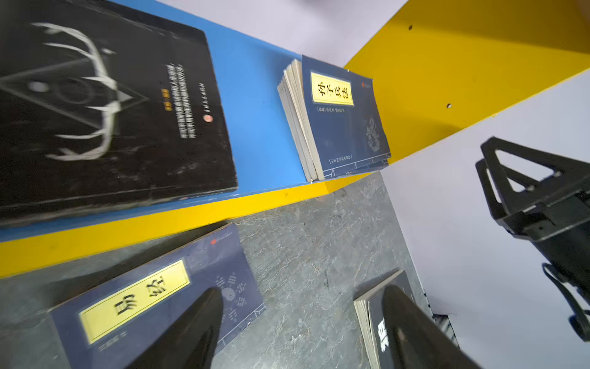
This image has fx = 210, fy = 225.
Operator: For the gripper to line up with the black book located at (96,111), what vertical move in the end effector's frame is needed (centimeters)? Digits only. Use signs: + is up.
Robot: 6.6
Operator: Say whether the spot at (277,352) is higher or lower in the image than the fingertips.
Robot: lower
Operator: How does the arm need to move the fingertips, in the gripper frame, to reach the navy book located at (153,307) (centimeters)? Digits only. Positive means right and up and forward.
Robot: [-15.9, -13.1, 8.7]
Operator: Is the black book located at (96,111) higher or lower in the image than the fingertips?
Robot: higher
